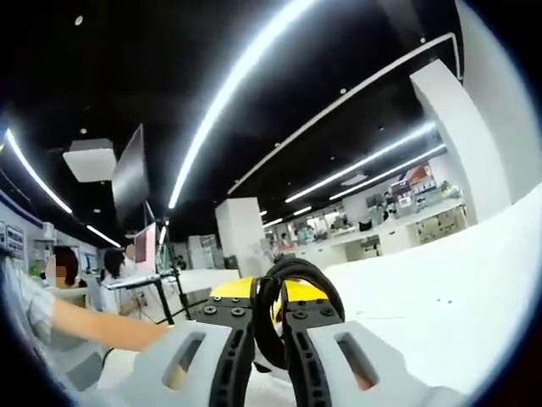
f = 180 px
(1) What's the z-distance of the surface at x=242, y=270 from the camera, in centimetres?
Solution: 421.4 cm
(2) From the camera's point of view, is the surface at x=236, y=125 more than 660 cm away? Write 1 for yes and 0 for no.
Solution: 0
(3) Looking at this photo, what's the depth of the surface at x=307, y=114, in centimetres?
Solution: 268.7 cm
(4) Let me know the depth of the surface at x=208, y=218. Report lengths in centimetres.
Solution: 557.0 cm
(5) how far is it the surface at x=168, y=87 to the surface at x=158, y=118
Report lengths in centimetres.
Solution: 55.1 cm
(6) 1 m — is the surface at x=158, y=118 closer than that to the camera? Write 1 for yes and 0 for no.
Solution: 0
